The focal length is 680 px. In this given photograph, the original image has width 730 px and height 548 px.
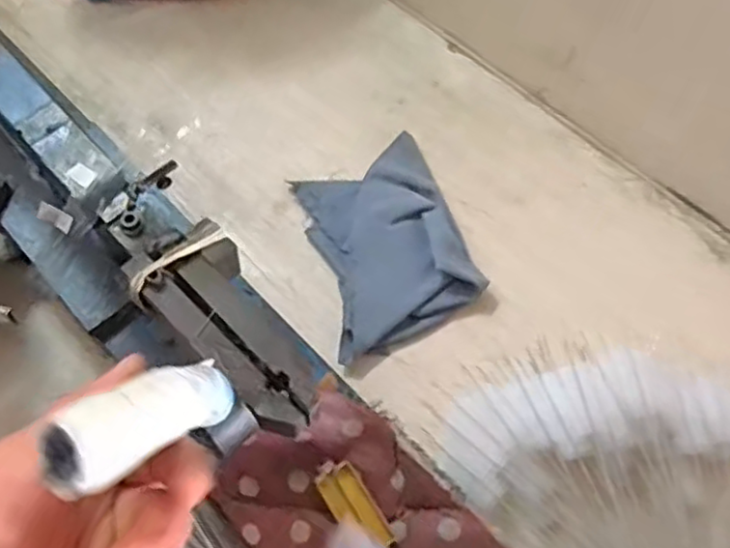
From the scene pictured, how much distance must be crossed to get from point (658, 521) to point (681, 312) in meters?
0.15

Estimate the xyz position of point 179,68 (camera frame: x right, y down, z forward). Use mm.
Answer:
(-169, -186, 600)

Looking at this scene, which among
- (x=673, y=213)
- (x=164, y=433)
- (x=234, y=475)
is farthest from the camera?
(x=673, y=213)

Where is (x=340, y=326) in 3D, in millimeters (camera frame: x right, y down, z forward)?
(-18, 37, 485)

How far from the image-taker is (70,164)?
0.35m

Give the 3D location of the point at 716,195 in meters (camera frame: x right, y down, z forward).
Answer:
(0.268, -0.061, 0.550)

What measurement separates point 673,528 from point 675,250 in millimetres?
209

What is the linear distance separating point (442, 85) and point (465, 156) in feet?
0.26

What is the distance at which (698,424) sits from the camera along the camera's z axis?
45.1 cm

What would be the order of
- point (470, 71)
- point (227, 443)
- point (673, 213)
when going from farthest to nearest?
point (470, 71) → point (673, 213) → point (227, 443)

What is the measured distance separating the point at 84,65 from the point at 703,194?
1.762 feet

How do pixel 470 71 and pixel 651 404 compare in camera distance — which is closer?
pixel 651 404

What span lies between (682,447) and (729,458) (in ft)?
0.11

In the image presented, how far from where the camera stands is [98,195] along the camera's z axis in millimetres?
343

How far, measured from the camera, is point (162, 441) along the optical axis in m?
0.23

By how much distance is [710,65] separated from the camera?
19.23 inches

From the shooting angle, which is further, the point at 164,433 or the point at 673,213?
the point at 673,213

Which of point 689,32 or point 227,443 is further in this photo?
point 689,32

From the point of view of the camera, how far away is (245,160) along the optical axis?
556mm

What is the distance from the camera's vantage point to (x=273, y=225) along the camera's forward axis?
1.751 ft

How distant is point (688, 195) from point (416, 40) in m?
0.27

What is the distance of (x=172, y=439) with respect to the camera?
23.8cm

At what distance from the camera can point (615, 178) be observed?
580 mm
